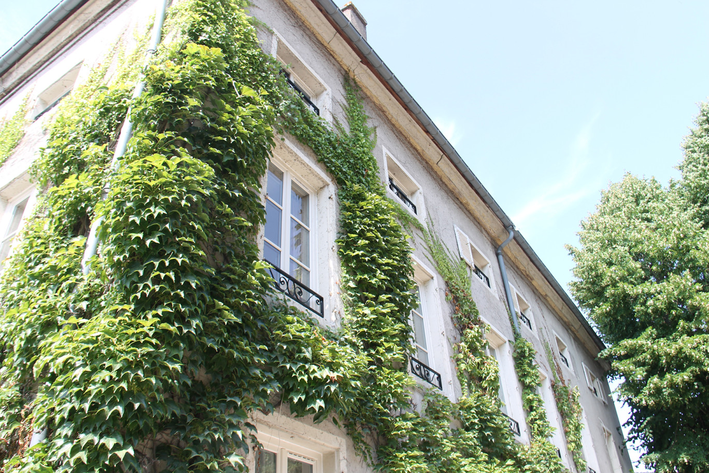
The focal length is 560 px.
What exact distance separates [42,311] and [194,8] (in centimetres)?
369

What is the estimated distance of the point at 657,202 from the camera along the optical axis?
16688mm

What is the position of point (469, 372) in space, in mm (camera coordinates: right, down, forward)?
(1711, 2019, 8336)

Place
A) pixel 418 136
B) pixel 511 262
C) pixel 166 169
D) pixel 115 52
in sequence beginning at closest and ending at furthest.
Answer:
pixel 166 169, pixel 115 52, pixel 418 136, pixel 511 262

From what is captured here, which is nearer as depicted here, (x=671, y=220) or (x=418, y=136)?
(x=418, y=136)

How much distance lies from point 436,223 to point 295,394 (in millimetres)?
6088

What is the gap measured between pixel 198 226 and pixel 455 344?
5.23m

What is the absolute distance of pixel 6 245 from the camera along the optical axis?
627 centimetres

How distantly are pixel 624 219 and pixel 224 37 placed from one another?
564 inches

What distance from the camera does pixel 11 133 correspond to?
24.5 feet

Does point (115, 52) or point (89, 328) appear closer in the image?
point (89, 328)

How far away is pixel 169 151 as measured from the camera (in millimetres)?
4723

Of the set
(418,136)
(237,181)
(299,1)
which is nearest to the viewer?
(237,181)

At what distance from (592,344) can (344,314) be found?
44.5 ft

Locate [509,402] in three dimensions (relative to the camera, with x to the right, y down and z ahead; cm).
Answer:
(275, 293, 995)

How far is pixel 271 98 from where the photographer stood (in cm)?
677

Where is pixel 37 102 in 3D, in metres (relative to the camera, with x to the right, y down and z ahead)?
(-4.43, -1.87, 7.85)

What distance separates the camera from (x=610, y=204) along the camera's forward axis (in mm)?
17578

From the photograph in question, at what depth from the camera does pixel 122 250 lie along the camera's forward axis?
4.14m

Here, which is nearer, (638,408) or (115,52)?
(115,52)

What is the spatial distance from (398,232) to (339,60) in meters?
3.65

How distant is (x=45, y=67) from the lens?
8.34 meters

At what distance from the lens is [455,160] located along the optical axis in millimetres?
11492
